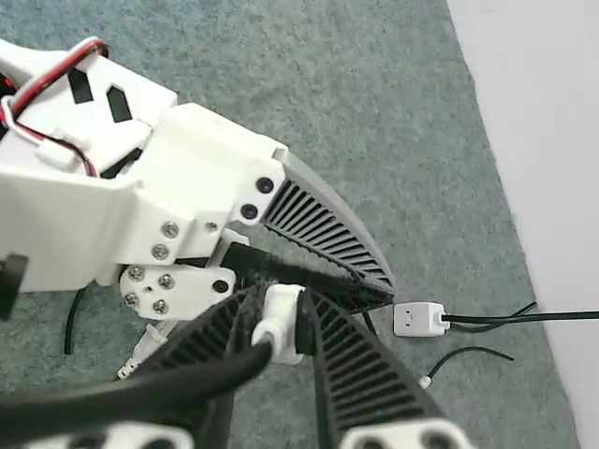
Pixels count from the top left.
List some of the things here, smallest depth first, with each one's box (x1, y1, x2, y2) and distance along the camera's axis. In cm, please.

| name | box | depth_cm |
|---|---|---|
| black cable | [0, 342, 272, 447] | 5.7 |
| black cable | [64, 287, 87, 355] | 28.3 |
| black cable | [449, 301, 537, 333] | 44.3 |

